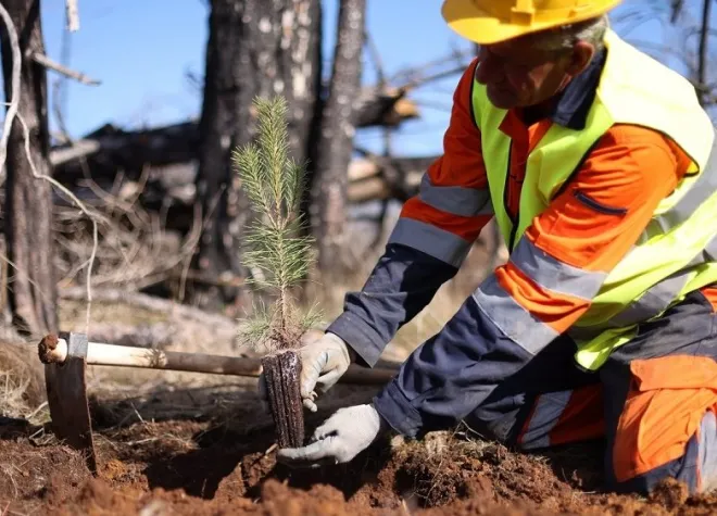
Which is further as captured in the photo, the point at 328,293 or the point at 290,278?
the point at 328,293

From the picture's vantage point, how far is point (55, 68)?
12.1 feet

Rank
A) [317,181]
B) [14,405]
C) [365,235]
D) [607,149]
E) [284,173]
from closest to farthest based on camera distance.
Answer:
[607,149], [284,173], [14,405], [317,181], [365,235]

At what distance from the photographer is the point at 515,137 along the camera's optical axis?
2.69 meters

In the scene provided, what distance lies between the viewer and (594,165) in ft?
7.99

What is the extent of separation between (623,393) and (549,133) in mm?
871

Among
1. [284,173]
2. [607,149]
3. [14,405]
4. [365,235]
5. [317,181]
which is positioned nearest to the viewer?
[607,149]

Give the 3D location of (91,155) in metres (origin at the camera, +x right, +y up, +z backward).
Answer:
(-1.97, 0.76, -6.52)

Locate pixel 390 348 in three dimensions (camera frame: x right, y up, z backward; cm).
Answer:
(19, -52, -512)

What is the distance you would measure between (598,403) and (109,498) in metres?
1.68

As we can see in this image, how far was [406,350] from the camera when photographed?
210 inches

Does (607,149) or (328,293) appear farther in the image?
(328,293)

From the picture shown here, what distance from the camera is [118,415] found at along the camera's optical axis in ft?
11.5

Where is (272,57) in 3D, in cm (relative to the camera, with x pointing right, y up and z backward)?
(-54, 125, -548)

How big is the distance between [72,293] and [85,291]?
0.33ft

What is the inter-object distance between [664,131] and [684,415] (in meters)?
0.87

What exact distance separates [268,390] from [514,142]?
106 centimetres

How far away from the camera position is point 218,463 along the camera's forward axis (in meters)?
3.17

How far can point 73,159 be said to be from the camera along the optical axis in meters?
6.38

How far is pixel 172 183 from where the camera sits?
6.91 metres

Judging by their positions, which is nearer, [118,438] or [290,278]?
[290,278]

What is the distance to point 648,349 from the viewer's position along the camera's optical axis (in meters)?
2.77

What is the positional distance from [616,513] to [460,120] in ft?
4.42
